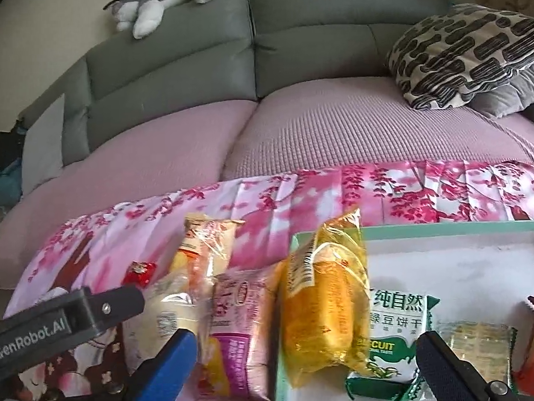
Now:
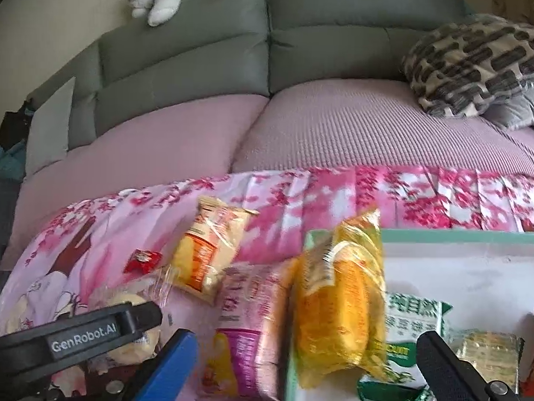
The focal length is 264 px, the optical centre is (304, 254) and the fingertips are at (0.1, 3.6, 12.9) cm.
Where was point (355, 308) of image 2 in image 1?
[336, 307]
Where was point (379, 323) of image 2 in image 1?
[363, 320]
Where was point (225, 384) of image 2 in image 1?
[219, 386]
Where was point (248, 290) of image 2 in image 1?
[237, 296]
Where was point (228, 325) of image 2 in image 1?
[220, 329]
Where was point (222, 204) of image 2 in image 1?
[210, 218]
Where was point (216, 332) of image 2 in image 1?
[209, 337]
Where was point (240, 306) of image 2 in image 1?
[230, 311]
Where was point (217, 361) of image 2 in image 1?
[211, 364]
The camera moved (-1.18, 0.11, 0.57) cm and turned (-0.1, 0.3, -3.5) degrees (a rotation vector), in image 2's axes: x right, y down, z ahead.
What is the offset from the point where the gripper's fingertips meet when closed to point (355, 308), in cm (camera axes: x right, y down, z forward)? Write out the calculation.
Match in image 1: (336, 307)
Lens distortion: small
Corrected for the turn = (336, 307) rotated by (0.1, -0.3, 3.5) degrees = (331, 308)
Disparity in x = 331 − 355 = -24 px
Pixels from centre = 331 − 304 = 27 px
Depth = (focal length × move right − pixels from centre × move ahead) / disparity = (264 × (-1.18) − 27 × 0.57) / (-24) = (-311.52 − 15.39) / (-24) = -326.91 / (-24) = 13.6 cm
Right of the camera = (x − centre x) × depth / focal length = (355 − 304) × 13.6 / 264 = 2.6 cm
Down from the camera = (y − centre y) × depth / focal length = (308 − 254) × 13.6 / 264 = 2.8 cm
Offset = (right, down, depth) − fingertips = (2.6, 2.8, 13.6) − (0.1, 3.6, 12.9) = (2.5, -0.8, 0.7) cm
Between the fingers? maybe
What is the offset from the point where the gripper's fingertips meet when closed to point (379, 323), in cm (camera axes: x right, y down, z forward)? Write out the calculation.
Match in image 1: (363, 320)
Lens distortion: too large to triangulate
Depth by eye ≈ 13.8 cm
Right of the camera ≈ 4.1 cm
Down from the camera ≈ 3.8 cm
Offset = (right, down, depth) − fingertips = (4.1, 3.8, 13.8) − (0.1, 3.6, 12.9) = (4.0, 0.2, 0.9) cm
Between the fingers? maybe
